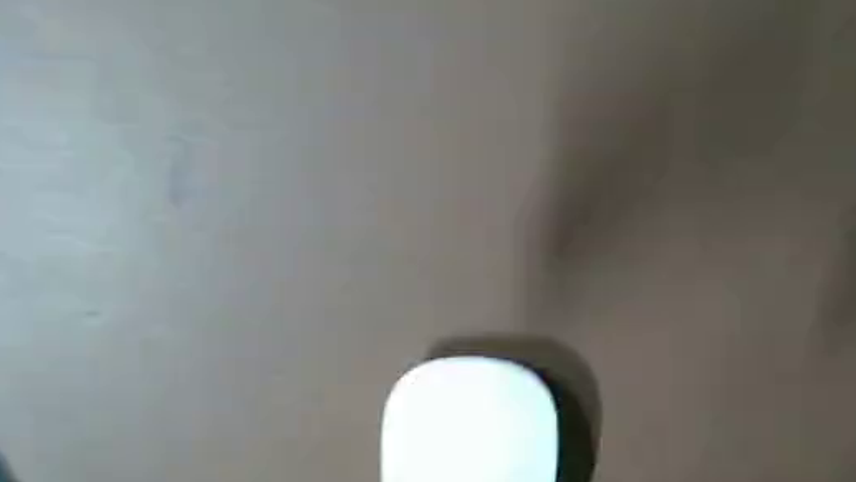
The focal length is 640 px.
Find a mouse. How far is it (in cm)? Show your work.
Position in the image: (471, 439)
Endpoints: (381, 469), (557, 469)
Span in pixels = 557 − 381 = 176 px
True span ≈ 5.9 cm
Depth = focal length × true span / span in pixels = 640 × 5.9 / 176 = 21.5 cm
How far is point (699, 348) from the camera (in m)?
0.20
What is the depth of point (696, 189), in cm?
17.4
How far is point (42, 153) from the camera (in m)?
0.17
